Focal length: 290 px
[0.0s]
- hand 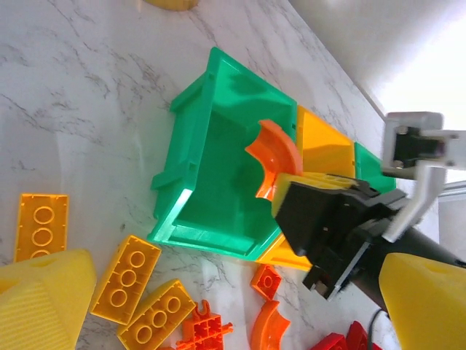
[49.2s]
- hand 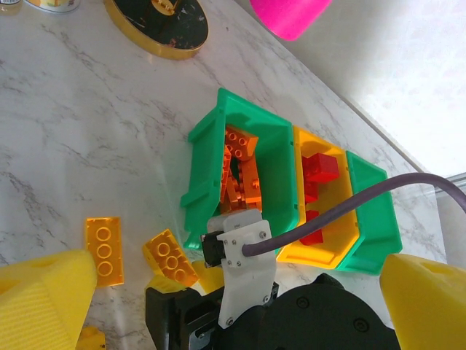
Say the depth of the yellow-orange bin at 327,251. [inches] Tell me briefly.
About 15.8 in.
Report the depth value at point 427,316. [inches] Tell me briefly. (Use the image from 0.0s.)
Estimated at 3.0 in.
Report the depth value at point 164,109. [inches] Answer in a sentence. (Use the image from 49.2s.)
The depth is 14.7 in.
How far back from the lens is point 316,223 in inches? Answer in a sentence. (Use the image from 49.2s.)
That's 6.6 in.
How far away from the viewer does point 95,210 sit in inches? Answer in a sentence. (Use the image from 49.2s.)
I'd estimate 11.1 in.
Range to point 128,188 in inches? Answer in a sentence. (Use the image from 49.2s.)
It's 12.2 in away.
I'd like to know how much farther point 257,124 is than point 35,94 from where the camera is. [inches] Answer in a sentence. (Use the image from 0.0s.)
My estimate is 4.8 in.
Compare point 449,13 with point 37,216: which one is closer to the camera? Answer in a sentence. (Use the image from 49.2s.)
The closer one is point 37,216.
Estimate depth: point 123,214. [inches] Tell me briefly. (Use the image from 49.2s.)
11.7 in from the camera.
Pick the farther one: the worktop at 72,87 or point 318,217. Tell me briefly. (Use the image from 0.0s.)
Probably the worktop at 72,87.
